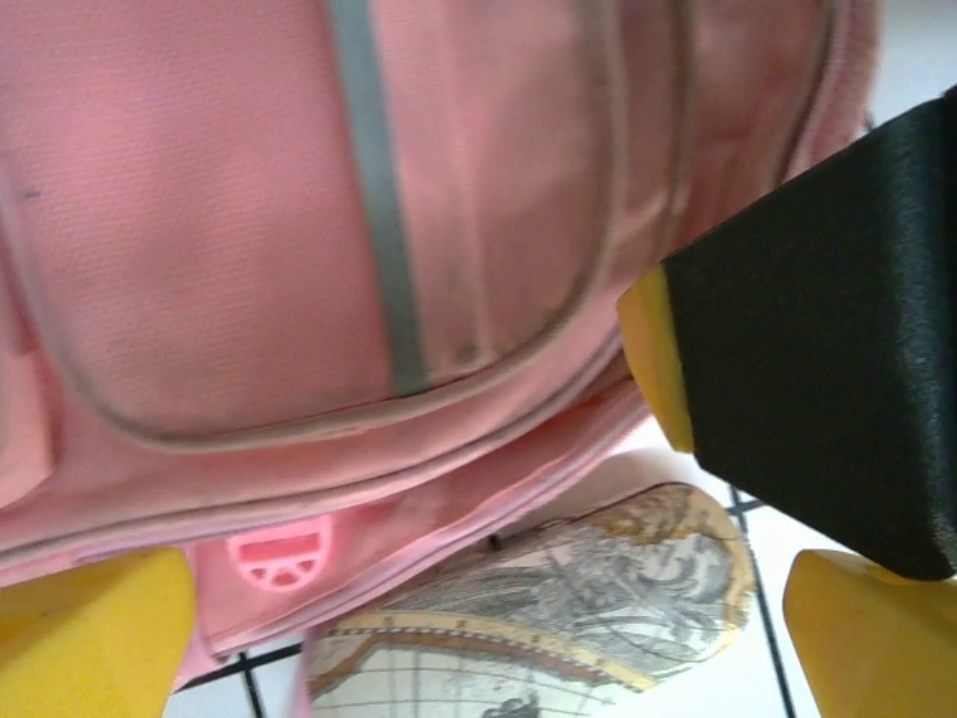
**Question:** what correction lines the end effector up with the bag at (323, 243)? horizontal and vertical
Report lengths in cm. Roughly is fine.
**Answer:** 4 centimeters left / 4 centimeters up

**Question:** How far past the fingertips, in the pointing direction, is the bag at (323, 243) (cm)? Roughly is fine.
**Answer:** 7 centimeters

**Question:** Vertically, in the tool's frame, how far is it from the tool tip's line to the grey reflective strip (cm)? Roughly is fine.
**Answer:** 4 centimeters up

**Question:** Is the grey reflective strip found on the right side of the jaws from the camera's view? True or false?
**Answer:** False

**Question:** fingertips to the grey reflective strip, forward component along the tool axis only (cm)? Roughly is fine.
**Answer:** 7 centimeters

